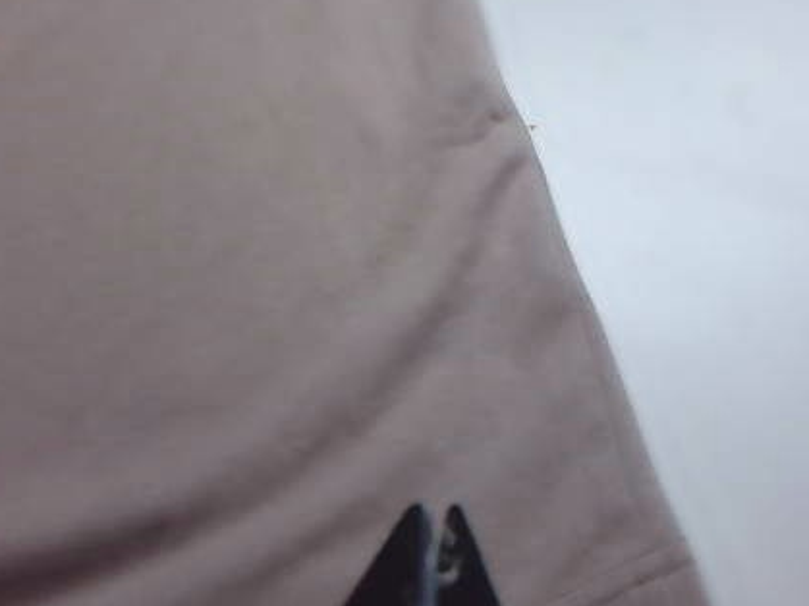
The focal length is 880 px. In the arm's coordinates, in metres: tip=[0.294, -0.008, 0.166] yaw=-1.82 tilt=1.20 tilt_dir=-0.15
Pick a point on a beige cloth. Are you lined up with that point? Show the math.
Beige cloth: pixel (174, 170)
Spot straight below the gripper: below the image
Error right in the image ≈ -0.150 m
Error up in the image ≈ 0.164 m
Image right, in the arm's axes = (cos(yaw), sin(yaw)) = (cos(-1.82), sin(-1.82)) = (-0.247, -0.969)
Image up, in the arm's axes = (-sin(yaw), cos(yaw)) = (0.969, -0.247)
Move = error right × image right + error up × image up = -0.150 × (-0.247, -0.969) + 0.164 × (0.969, -0.247) = (0.196, 0.105) m
New position = tip + move = (0.294, -0.008) + (0.196, 0.105) = (0.490, 0.097) m
Length of the move = √(0.196² + 0.105²) = 0.222 m
Lined up (within 0.02 m)? 0.222 ≥ 0.02, so no
